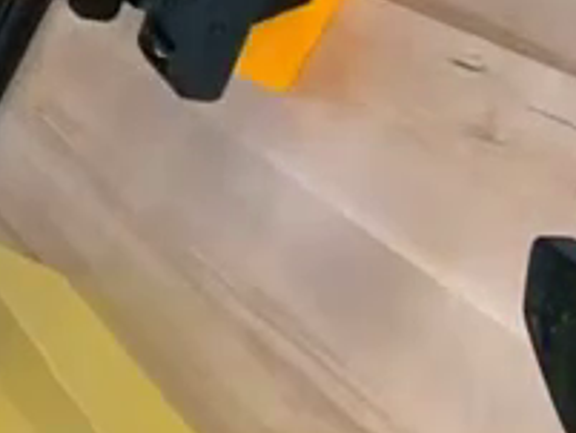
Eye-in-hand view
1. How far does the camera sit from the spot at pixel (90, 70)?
roughly 0.543m
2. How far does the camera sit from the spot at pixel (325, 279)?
roughly 0.393m
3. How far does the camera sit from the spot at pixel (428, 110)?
roughly 0.380m
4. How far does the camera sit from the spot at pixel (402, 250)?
roughly 0.372m
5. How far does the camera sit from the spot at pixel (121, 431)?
roughly 0.385m
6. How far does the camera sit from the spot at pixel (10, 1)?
roughly 0.596m
